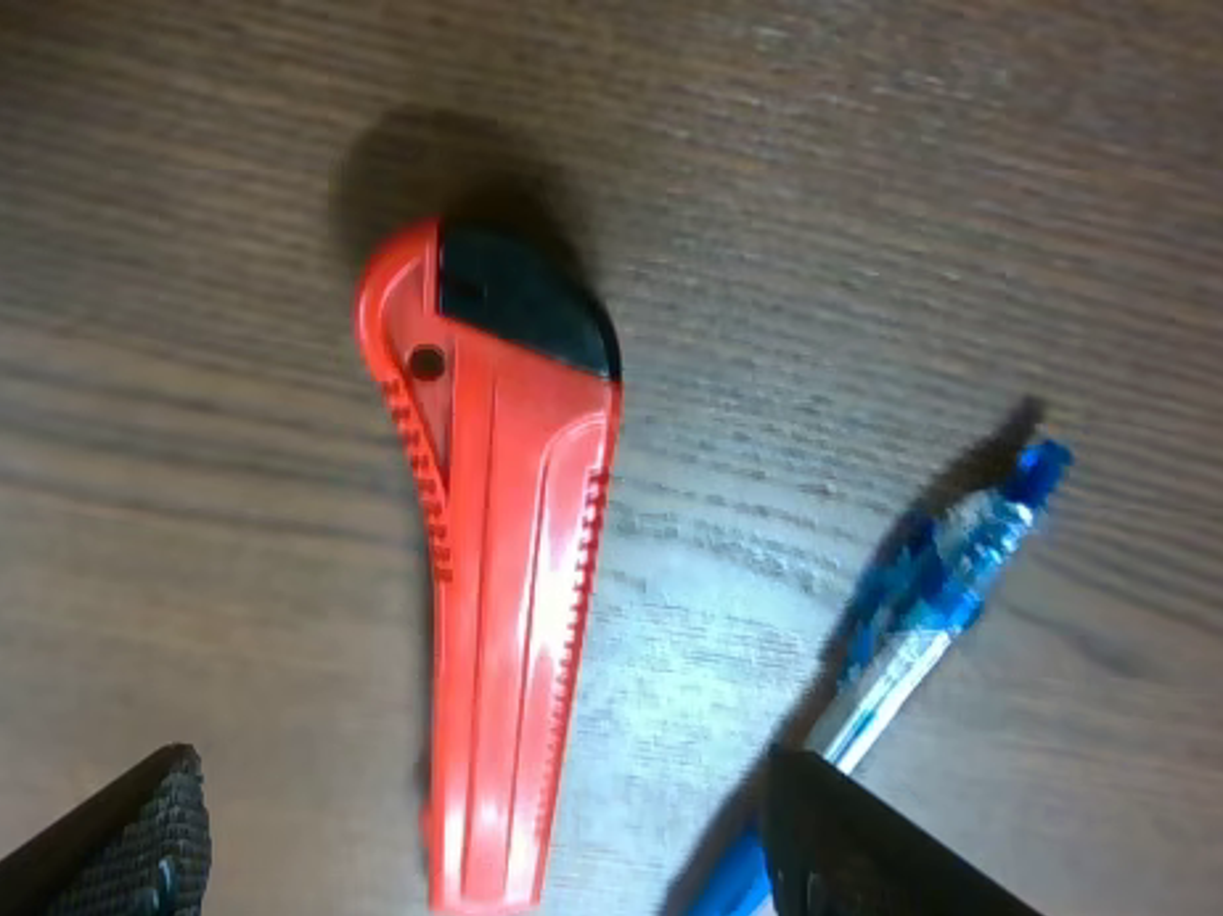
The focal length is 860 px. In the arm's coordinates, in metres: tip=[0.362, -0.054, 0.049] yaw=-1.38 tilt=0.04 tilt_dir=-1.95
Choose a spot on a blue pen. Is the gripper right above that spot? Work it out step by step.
Blue pen: pixel (925, 591)
Spot straight below the gripper: (481, 572)
Gap right in the image ≈ 0.076 m
Gap up in the image ≈ -0.009 m
Image right, in the arm's axes = (cos(yaw), sin(yaw)) = (cos(-1.38), sin(-1.38)) = (0.190, -0.982)
Image up, in the arm's axes = (-sin(yaw), cos(yaw)) = (0.982, 0.190)
Move = gap right · image right + gap up · image up = 0.076 · (0.190, -0.982) + (-0.009) · (0.982, 0.190) = (0.006, -0.076) m
Goal = tip + move = (0.362, -0.054) + (0.006, -0.076) = (0.368, -0.130) m
Distance to move = √(0.006² + (-0.076)²) = 0.076 m
Lined up (within 0.02 m)? 0.076 ≥ 0.02, so no
